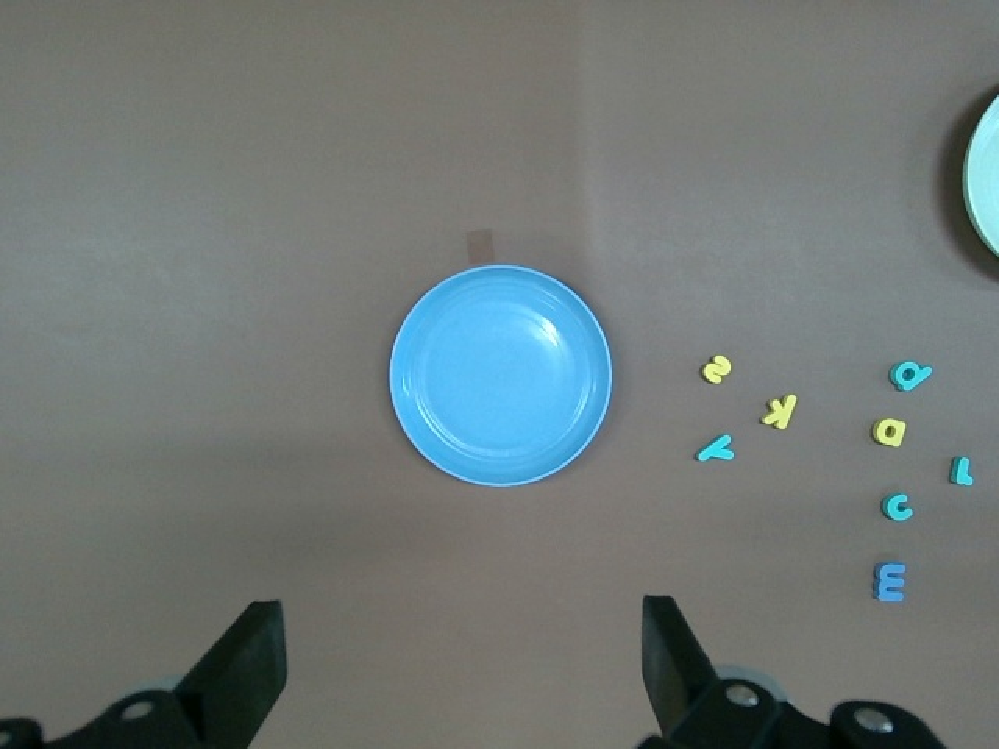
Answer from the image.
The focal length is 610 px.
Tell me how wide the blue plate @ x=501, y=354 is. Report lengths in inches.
Roughly 7.8 inches.
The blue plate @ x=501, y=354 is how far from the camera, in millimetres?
555 millimetres.
